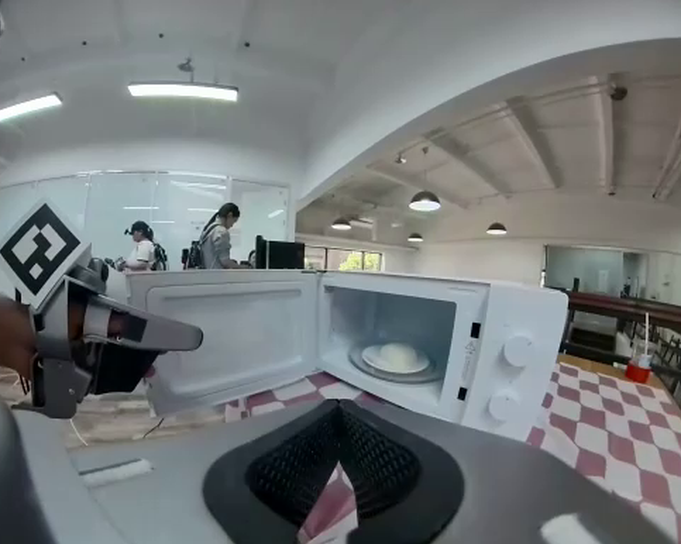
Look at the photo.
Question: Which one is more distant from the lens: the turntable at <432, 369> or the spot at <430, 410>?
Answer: The turntable at <432, 369>

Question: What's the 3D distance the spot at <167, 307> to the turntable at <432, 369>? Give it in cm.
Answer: Approx. 51.5 centimetres

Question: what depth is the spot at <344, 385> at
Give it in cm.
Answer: Approx. 44.2 centimetres

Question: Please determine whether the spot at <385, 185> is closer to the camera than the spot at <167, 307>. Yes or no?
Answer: No

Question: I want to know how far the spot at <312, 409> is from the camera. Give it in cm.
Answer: Approx. 8.4 centimetres

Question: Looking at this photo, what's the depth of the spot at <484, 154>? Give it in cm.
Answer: Approx. 360.7 centimetres

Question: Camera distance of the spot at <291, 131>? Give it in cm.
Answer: Approx. 321.5 centimetres

